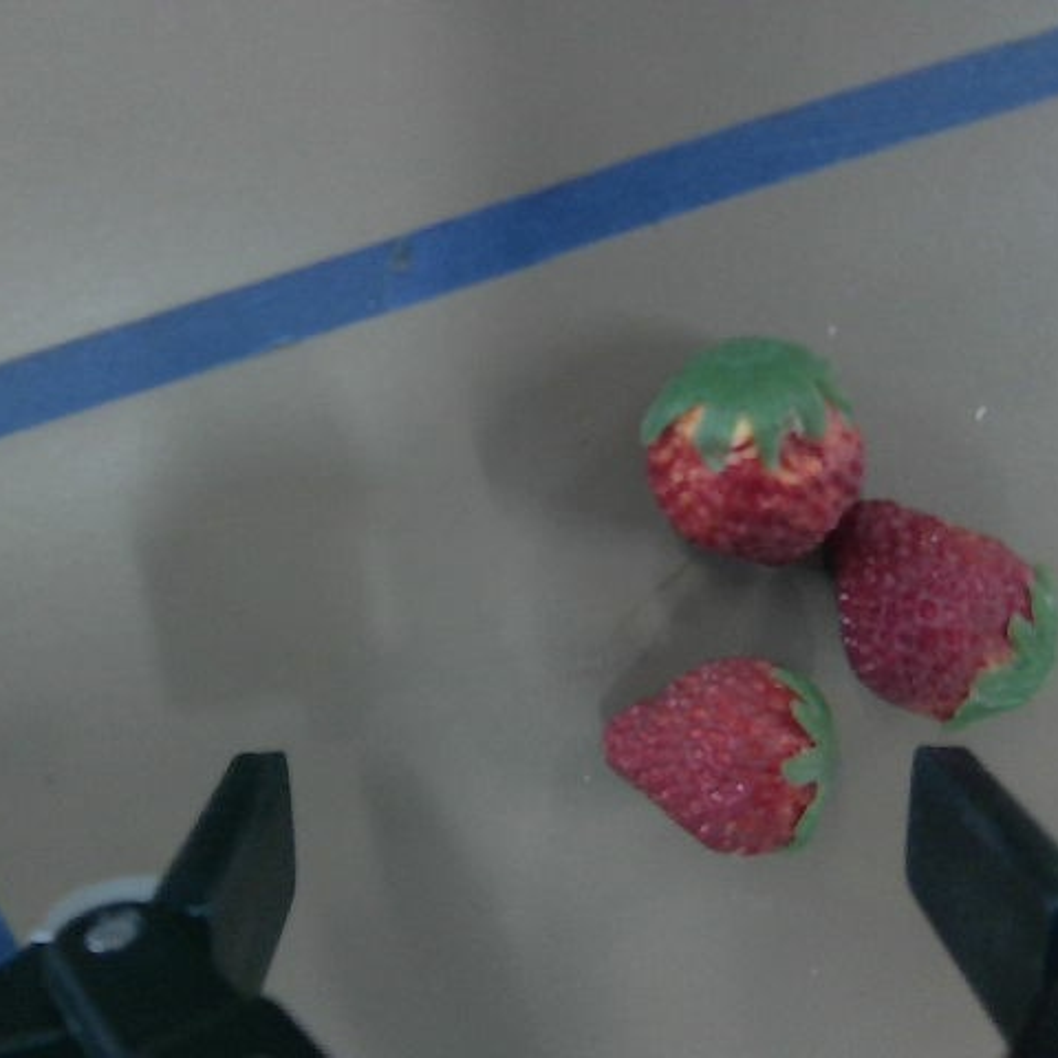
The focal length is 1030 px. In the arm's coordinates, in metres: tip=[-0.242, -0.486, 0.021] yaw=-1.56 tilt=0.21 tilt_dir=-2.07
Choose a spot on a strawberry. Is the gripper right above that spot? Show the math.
Strawberry: pixel (730, 750)
Spot straight below the gripper: (569, 710)
Offset right in the image ≈ 0.020 m
Offset up in the image ≈ 0.004 m
Image right, in the arm's axes = (cos(yaw), sin(yaw)) = (cos(-1.56), sin(-1.56)) = (0.011, -1.000)
Image up, in the arm's axes = (-sin(yaw), cos(yaw)) = (1.000, 0.011)
Move = offset right × image right + offset up × image up = 0.020 × (0.011, -1.000) + 0.004 × (1.000, 0.011) = (0.004, -0.020) m
Target = tip + move = (-0.242, -0.486) + (0.004, -0.020) = (-0.238, -0.506) m
Distance to move = √(0.004² + (-0.020)²) = 0.02040 m
Lined up (within 0.02 m)? 0.02040 ≥ 0.02, so no
